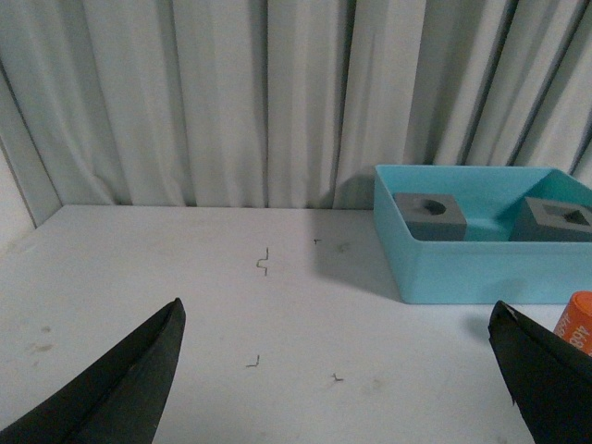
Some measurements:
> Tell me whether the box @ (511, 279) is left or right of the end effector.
I'm going with right.
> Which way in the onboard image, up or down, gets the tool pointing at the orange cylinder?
Should be down.
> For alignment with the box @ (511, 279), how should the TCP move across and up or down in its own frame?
Move the gripper 256 mm to the right and 211 mm down.
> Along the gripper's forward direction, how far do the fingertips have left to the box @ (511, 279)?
280 mm along the approach axis.
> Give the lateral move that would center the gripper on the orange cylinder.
Best guess: 272 mm to the right.
